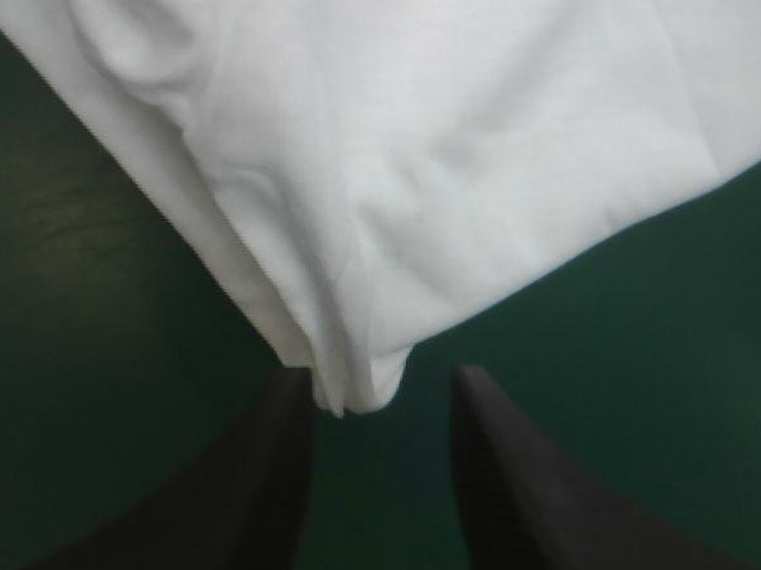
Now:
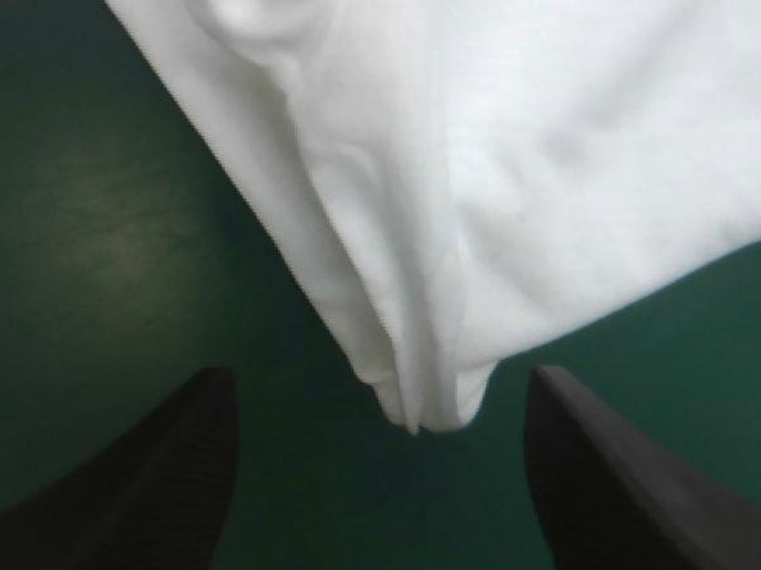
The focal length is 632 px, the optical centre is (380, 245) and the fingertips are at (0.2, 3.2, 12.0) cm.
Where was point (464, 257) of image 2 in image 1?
[370, 256]
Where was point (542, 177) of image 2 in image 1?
[436, 180]
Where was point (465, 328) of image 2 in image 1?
[377, 319]
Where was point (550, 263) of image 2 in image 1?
[449, 256]
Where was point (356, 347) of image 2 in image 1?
[280, 342]
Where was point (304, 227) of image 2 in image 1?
[220, 234]
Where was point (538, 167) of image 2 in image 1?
[432, 171]
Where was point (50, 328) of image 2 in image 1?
out of view
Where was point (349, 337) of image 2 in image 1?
[272, 333]
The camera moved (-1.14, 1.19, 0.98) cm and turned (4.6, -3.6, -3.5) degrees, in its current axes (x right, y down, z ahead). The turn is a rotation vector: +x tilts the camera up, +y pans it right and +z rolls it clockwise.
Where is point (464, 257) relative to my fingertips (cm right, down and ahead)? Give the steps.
In image 1: (370, 256)
Lens distortion: small
Without the rotation = (370, 256) rotated by (-4.6, 3.6, 3.5) degrees = (408, 308)
Disparity in x = 408 − 464 = -56 px
Pixels from centre = 408 − 380 = 28 px
Depth = (focal length × move right − pixels from centre × move ahead) / disparity = (632 × (-1.14) − 28 × 0.98) / (-56) = (-720.48 − 27.44) / (-56) = -747.92 / (-56) = 13.4 cm
Right of the camera = (x − centre x) × depth / focal length = (464 − 380) × 13.4 / 632 = 1.8 cm
Down from the camera = (y − centre y) × depth / focal length = (257 − 245) × 13.4 / 632 = 0.3 cm
From the fingertips = (right, down, depth) − fingertips = (1.8, 0.3, 13.4) − (0.2, 3.2, 12.0) = (1.6, -2.9, 1.4) cm
Between the fingers? no
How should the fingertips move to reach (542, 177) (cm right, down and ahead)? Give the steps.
In image 1: (436, 180)
Lens distortion: small
Without the rotation = (436, 180) rotated by (-4.6, 3.6, 3.5) degrees = (478, 235)
Disparity in x = 478 − 542 = -64 px
Pixels from centre = 478 − 380 = 98 px
Depth = (focal length × move right − pixels from centre × move ahead) / disparity = (632 × (-1.14) − 98 × 0.98) / (-64) = (-720.48 − 96.04) / (-64) = -816.52 / (-64) = 12.8 cm
Right of the camera = (x − centre x) × depth / focal length = (542 − 380) × 12.8 / 632 = 3.3 cm
Down from the camera = (y − centre y) × depth / focal length = (177 − 245) × 12.8 / 632 = -1.4 cm
From the fingertips = (right, down, depth) − fingertips = (3.3, -1.4, 12.8) − (0.2, 3.2, 12.0) = (3.1, -4.6, 0.8) cm
Between the fingers? no
